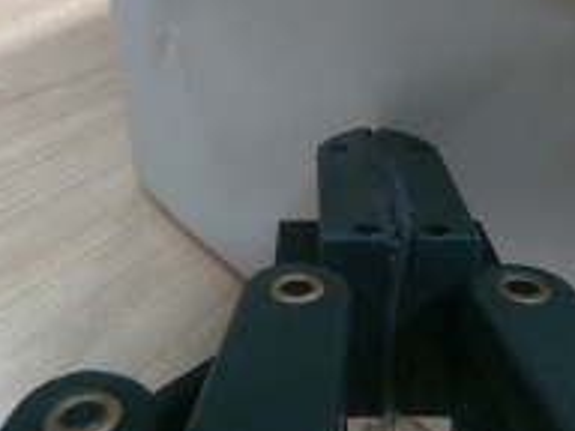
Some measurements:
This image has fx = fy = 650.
Find how much deeper the surface at (148, 7) is than the surface at (390, 1) in this image.
2in.
Which has the lower depth value, the surface at (256, 40) or the surface at (489, 372)?
The surface at (489, 372).
I want to know how far the surface at (504, 130) is from the camera.
3in.
Tell me the distance from the viewpoint to the surface at (297, 294).
3in.
Does the surface at (423, 384) lie beyond 2in of the camera? True or false?
True.
need distance the surface at (489, 372) to the surface at (256, 40)
3in.
